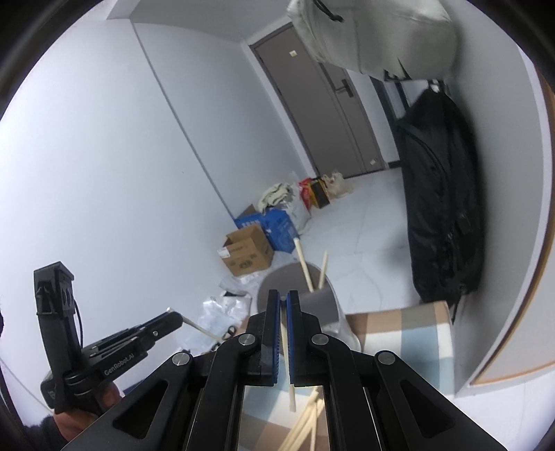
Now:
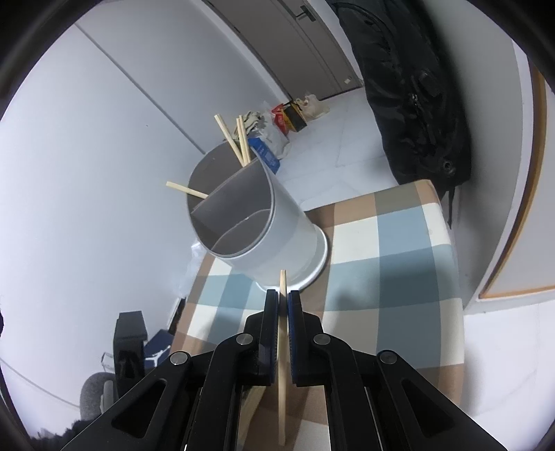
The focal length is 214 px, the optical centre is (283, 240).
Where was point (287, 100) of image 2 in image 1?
[314, 173]
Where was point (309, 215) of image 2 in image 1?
[345, 320]
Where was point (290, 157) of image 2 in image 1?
[310, 234]
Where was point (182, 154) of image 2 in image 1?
[211, 211]
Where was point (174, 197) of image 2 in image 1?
[197, 249]
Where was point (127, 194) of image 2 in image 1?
[152, 236]
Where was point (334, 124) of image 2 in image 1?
[356, 207]
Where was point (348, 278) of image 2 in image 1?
hidden
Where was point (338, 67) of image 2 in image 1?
[366, 147]
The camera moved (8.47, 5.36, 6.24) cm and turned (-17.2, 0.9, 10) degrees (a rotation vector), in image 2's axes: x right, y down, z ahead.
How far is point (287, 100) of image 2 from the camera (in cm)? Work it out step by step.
In image 1: (314, 173)
Lens distortion: too large to triangulate
Estimated depth: about 211.1 cm
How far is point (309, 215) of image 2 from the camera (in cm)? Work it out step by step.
In image 1: (345, 320)
Lens distortion: too large to triangulate
Estimated depth: about 34.1 cm
